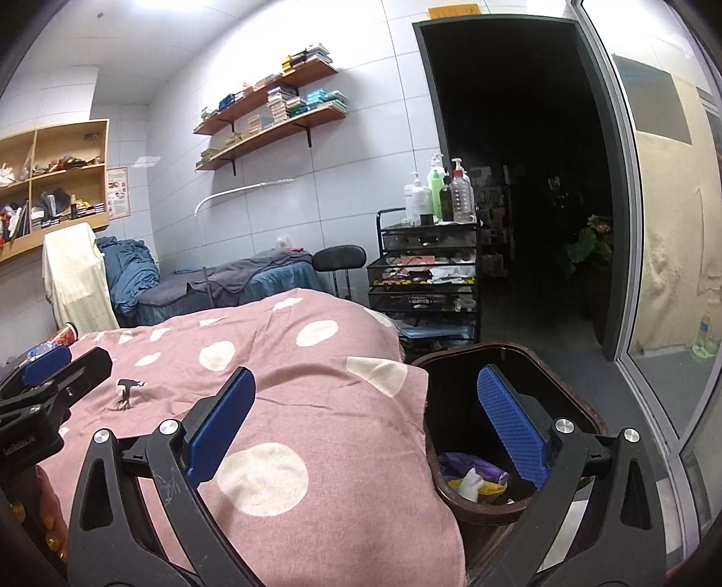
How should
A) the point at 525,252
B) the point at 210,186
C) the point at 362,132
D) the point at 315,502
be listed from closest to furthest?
the point at 315,502, the point at 362,132, the point at 210,186, the point at 525,252

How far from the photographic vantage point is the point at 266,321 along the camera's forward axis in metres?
0.503

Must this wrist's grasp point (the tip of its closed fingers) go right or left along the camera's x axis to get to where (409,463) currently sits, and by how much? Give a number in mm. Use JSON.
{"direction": "right", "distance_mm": 34}

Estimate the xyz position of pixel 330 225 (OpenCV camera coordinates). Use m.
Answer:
(-0.212, -0.414, 1.589)

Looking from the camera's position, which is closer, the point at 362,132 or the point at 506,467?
the point at 506,467

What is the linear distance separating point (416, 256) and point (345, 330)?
1.725 feet

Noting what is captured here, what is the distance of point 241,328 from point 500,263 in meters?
3.197

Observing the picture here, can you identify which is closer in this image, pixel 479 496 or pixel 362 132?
pixel 479 496

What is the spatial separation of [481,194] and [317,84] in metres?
2.434

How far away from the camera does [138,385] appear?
0.290 m

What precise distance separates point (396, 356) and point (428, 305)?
390 mm

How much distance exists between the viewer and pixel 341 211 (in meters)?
1.527

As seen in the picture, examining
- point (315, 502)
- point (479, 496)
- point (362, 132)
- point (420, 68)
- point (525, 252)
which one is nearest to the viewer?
point (315, 502)

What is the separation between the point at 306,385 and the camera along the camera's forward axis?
28.1 cm

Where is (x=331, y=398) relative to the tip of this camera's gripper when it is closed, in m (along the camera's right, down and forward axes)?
(-0.035, 0.063, 0.129)

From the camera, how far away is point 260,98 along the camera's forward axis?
54.11 inches

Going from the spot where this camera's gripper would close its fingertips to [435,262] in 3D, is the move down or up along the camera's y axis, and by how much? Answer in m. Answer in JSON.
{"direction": "up", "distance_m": 0.142}

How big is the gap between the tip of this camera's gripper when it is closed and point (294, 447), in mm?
121

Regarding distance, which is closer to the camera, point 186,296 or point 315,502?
point 315,502

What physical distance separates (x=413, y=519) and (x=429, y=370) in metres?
0.287

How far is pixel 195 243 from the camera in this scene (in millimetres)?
2254

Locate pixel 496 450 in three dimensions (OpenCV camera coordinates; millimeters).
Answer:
(262, 310, 454)

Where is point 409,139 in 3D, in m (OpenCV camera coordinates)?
(0.213, -0.781, 1.224)

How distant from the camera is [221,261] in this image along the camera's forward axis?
2.126 meters

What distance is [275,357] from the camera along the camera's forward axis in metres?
0.406

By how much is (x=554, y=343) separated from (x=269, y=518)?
6.410ft

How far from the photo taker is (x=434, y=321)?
94.7 centimetres
